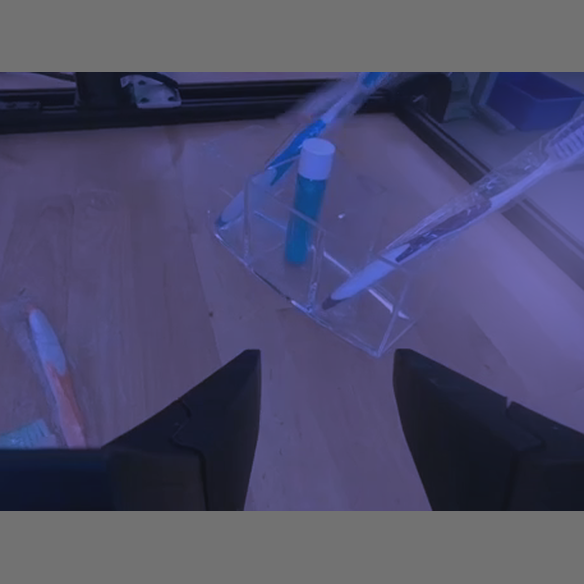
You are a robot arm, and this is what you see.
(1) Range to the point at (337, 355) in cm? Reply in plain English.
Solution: Its depth is about 27 cm.
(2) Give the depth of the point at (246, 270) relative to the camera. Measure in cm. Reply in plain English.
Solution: Around 32 cm.
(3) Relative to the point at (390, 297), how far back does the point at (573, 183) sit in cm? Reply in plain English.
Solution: By about 194 cm.
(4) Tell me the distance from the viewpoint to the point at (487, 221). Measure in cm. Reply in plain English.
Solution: The depth is 40 cm.
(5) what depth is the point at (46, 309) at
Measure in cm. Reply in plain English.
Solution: Close to 28 cm.
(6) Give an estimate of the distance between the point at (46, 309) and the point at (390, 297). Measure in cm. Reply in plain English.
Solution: Roughly 25 cm in a straight line.
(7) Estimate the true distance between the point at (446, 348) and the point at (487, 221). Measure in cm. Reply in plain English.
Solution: It comes to 18 cm.
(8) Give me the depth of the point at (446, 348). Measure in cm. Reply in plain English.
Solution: Approximately 29 cm.
